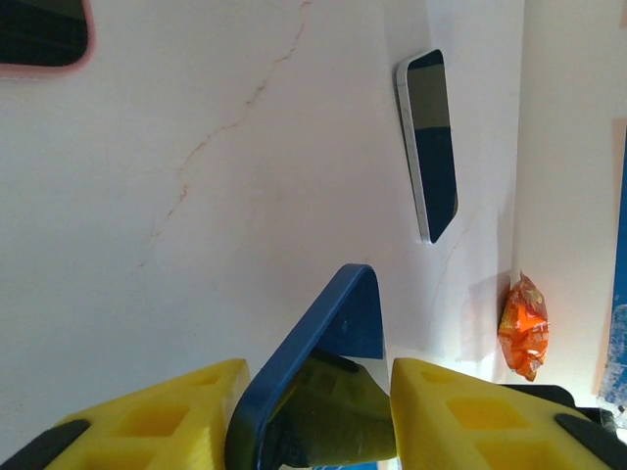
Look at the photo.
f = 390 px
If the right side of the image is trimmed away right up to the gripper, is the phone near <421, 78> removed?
yes
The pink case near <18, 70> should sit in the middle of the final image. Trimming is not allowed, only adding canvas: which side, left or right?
left
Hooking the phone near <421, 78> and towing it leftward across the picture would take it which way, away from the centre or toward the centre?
toward the centre
